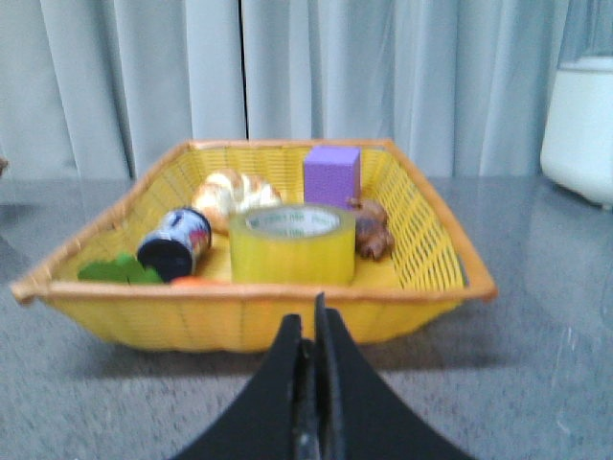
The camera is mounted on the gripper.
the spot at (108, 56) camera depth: 72 cm.
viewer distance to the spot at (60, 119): 75 cm.
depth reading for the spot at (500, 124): 74 cm.
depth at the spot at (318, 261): 37 cm.
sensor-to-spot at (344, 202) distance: 55 cm.
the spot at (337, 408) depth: 7 cm.
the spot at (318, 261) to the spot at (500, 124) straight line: 51 cm.
